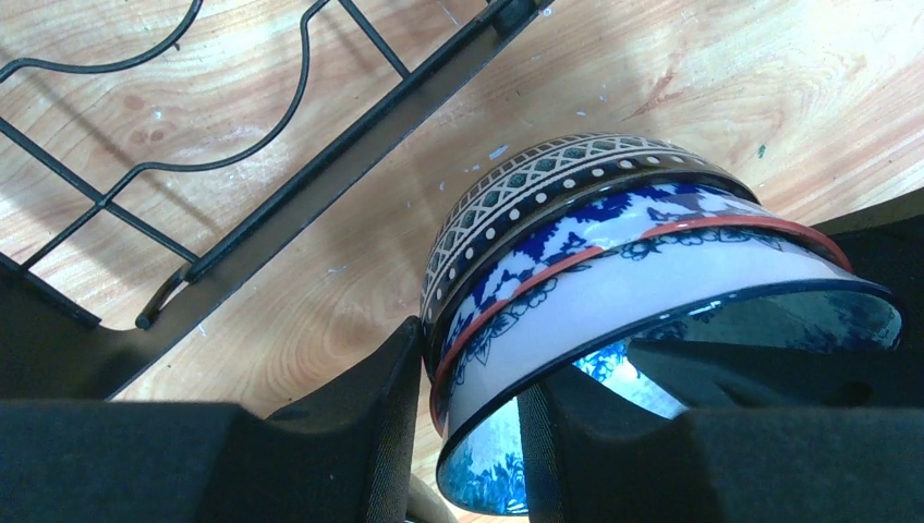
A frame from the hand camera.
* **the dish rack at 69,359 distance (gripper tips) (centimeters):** 11.3
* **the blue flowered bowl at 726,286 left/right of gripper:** right
